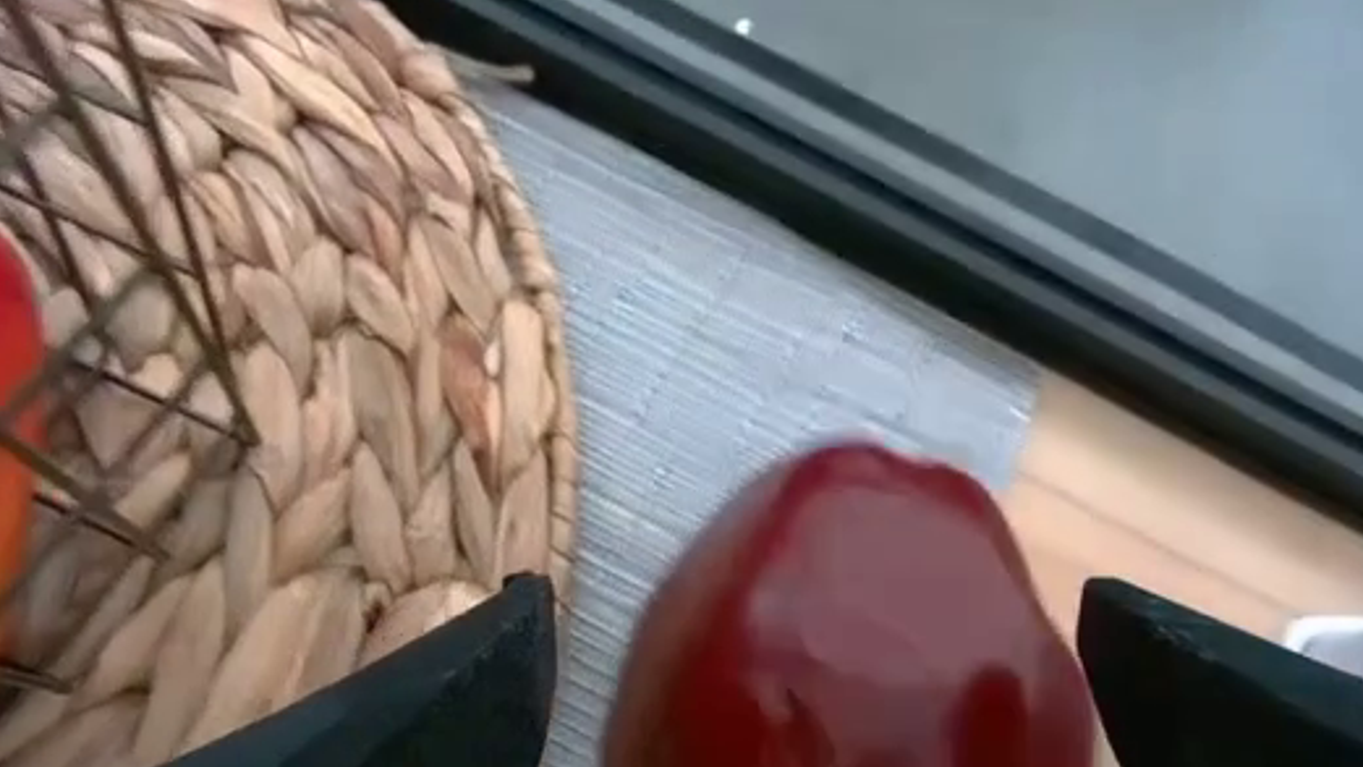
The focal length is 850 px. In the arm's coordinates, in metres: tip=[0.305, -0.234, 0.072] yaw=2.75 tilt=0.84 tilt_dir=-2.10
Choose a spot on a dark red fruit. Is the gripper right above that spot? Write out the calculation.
Dark red fruit: pixel (851, 695)
Going straight down, the gripper lands at: (813, 635)
Error right in the picture ≈ 0.005 m
Error up in the picture ≈ -0.009 m
Picture right, in the arm's axes = (cos(yaw), sin(yaw)) = (cos(2.75), sin(2.75)) = (-0.924, 0.382)
Picture up, in the arm's axes = (-sin(yaw), cos(yaw)) = (-0.382, -0.924)
Move = error right · picture right + error up · picture up = 0.005 · (-0.924, 0.382) + (-0.009) · (-0.382, -0.924) = (-0.001, 0.010) m
New position = tip + move = (0.305, -0.234) + (-0.001, 0.010) = (0.304, -0.224) m
Length of the move = √((-0.001)² + 0.010²) = 0.010 m
Lined up (within 0.02 m)? 0.010 < 0.02, so yes
